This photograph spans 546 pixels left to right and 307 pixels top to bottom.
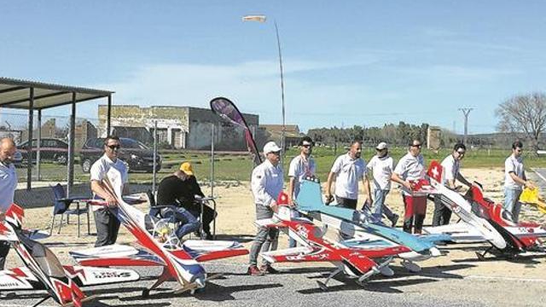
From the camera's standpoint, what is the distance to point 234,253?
861 centimetres

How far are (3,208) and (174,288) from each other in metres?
2.15

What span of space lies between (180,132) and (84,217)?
39101mm

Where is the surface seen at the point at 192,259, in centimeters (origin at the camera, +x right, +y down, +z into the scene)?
(-93, 123, 800)

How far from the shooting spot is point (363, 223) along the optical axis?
9414 millimetres

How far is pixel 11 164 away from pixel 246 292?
3.11m

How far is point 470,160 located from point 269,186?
49.7m

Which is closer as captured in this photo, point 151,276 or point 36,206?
point 151,276

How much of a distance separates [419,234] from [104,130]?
927 inches

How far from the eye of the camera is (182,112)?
6092 cm

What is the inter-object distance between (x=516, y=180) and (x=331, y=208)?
4.81 metres

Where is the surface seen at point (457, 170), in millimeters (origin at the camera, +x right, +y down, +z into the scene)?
(3285, 312, 12136)

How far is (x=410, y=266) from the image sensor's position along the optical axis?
31.9ft

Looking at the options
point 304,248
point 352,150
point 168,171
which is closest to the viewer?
point 304,248

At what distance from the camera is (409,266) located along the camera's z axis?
9.74 m

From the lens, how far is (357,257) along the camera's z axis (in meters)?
8.53

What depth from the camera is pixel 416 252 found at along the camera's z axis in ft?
29.6

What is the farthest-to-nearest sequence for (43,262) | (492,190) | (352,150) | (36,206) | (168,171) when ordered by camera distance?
(168,171) > (492,190) > (36,206) > (352,150) > (43,262)

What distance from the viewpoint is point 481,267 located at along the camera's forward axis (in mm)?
10118

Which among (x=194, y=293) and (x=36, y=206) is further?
(x=36, y=206)

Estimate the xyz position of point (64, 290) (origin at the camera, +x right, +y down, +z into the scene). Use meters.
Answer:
(-2.12, 1.39, 7.09)

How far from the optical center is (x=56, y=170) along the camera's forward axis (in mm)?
26799

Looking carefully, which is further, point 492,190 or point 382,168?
point 492,190
